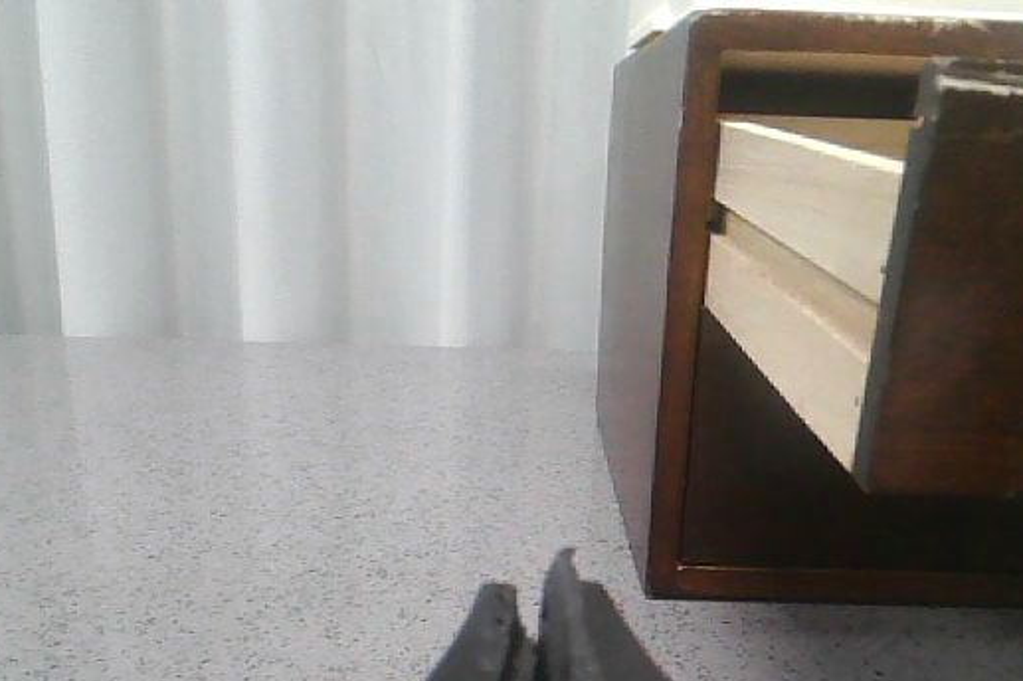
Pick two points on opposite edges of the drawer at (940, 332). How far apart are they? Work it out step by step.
True span ~ 7.7 cm
Edges: (940, 62), (940, 493)
Span in pixels = 493 - 62 = 431 px
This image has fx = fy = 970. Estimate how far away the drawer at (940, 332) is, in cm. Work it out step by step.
Depth = focal length * true span / span in pixels = 970 * 7.7 / 431 = 17.3 cm
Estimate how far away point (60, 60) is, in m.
0.726
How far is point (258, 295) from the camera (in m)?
0.790
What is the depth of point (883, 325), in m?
0.178
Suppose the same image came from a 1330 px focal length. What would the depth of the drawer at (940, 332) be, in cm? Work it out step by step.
Depth = focal length * true span / span in pixels = 1330 * 7.7 / 431 = 23.8 cm
